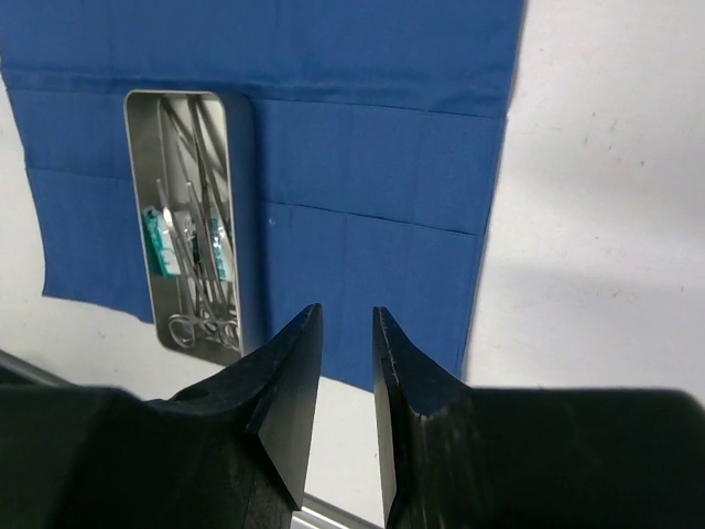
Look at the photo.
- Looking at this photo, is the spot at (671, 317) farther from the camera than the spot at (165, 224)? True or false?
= false
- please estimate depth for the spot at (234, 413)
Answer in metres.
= 0.059
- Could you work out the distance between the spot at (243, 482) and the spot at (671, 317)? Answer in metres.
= 0.246
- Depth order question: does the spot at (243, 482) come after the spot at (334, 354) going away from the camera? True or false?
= false
